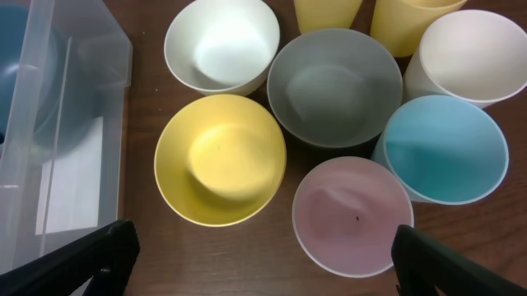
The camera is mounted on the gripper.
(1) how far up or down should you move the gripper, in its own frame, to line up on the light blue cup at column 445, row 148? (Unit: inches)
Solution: 0.9 inches down.
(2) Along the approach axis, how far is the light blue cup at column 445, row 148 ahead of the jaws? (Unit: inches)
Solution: Approximately 5.3 inches.
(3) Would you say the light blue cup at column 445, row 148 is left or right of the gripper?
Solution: Right.
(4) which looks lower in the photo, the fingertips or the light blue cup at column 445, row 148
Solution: The fingertips.
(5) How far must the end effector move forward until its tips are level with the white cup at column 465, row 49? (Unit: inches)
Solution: Approximately 6.8 inches.
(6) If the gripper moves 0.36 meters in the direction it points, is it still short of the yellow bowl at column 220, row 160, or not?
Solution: No.
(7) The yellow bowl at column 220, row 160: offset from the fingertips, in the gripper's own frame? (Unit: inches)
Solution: 1.7 inches left, 2.3 inches down and 6.9 inches forward.
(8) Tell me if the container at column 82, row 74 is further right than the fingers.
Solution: No.
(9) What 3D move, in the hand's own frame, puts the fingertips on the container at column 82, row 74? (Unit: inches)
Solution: 6.3 inches left, 1.3 inches up and 6.7 inches forward.
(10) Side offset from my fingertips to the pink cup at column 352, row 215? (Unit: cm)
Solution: 8.4 centimeters right.
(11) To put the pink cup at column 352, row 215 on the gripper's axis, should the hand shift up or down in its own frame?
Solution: Down.
